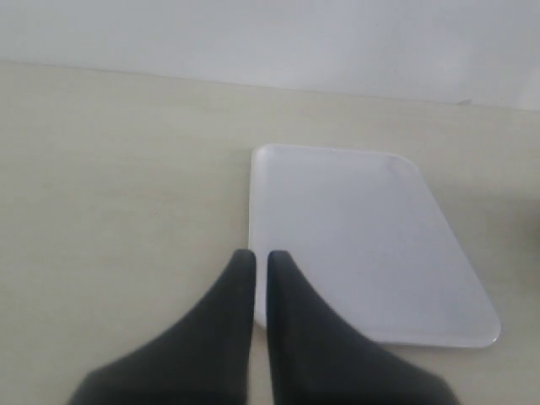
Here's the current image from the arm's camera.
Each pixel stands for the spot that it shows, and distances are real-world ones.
* **spatial distance the point at (144,296) to the point at (13,192):** 18.7 centimetres
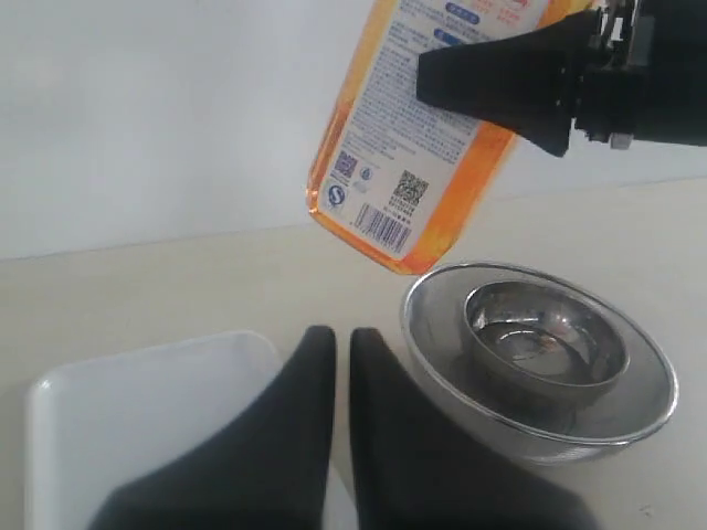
* **spatial distance the point at (317,467) to the point at (675,457):** 50.0 centimetres
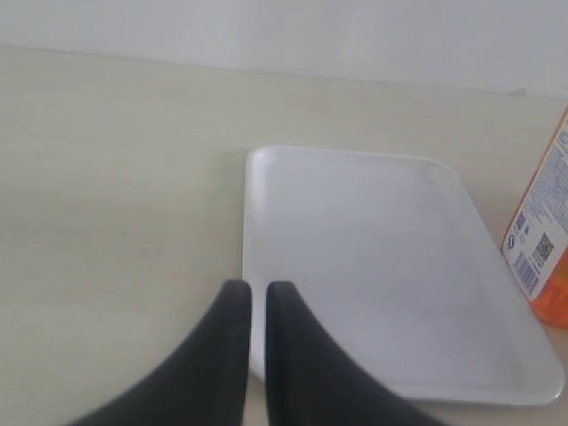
* **spatial distance the point at (525,108) to the point at (563,420):** 45.8 centimetres
